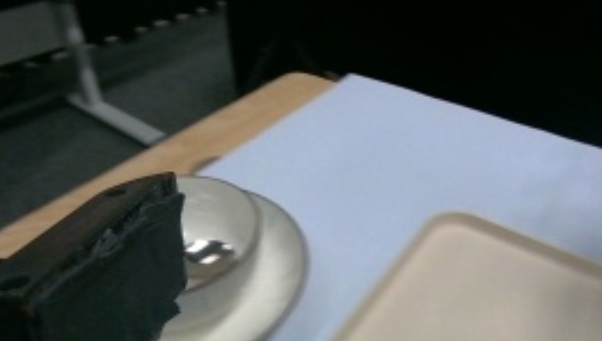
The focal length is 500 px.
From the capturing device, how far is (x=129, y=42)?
2419mm

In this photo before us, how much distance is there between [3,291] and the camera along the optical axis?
6.0 cm

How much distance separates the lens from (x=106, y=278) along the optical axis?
0.239 ft

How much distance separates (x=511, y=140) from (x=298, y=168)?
0.791ft

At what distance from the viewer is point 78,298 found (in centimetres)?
6.7

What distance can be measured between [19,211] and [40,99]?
25.82 inches

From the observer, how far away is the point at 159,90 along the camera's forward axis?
202.3 centimetres

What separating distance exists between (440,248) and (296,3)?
1.276 meters

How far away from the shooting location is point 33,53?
1.714m

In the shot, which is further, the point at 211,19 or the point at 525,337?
the point at 211,19

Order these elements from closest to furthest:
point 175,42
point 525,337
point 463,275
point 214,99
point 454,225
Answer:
point 525,337, point 463,275, point 454,225, point 214,99, point 175,42

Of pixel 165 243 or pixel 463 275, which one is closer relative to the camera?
pixel 165 243

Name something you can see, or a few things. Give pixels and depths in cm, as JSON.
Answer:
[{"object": "bowl", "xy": [214, 234], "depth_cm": 36.8}]

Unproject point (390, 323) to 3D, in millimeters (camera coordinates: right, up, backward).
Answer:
(63, -108, -344)

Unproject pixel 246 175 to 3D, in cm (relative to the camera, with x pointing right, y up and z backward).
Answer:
(-5.2, -0.5, -50.1)

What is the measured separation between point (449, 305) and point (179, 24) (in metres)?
2.492

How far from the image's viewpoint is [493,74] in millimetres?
1138

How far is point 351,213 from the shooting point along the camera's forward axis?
1.467ft
